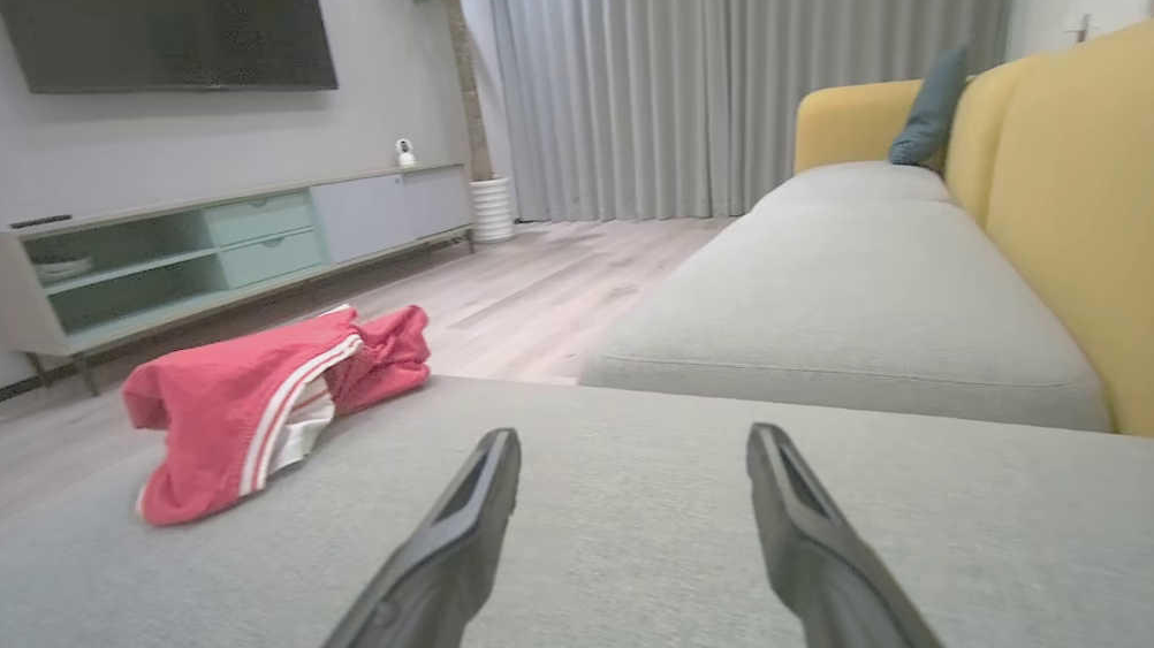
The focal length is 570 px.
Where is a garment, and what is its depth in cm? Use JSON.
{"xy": [243, 395], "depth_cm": 39.6}
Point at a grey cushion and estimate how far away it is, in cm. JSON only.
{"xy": [1129, 570], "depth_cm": 24.0}
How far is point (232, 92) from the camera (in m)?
2.27
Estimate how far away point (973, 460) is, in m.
0.33
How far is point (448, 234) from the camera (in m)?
3.09
